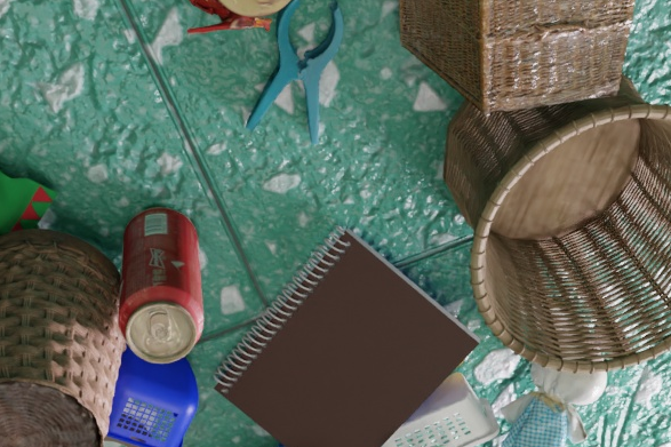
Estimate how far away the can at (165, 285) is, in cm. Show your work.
Edges: (161, 207), (161, 363)
True size ≈ 13.0 cm
Size in pixels = 363 - 207 = 156 px
Focal length ≈ 1050 px
Distance from the camera = focal length · true size / size in pixels = 1050 · 13.0 / 156 = 87.5 cm
